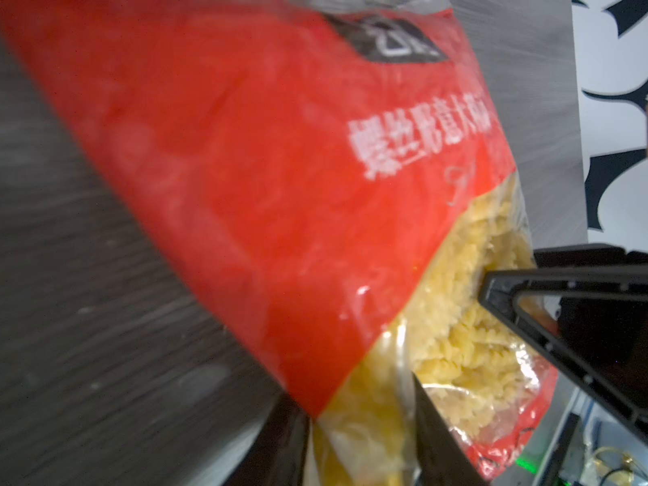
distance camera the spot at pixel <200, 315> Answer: About 9.4 centimeters.
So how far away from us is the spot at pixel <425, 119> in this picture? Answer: About 7.0 centimeters.
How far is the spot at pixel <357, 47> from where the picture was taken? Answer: About 6.5 centimeters.
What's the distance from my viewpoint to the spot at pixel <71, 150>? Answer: About 7.6 centimeters.
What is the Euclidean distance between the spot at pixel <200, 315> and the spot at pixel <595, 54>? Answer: About 57.4 centimeters.
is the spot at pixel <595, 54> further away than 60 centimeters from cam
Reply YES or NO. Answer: NO.
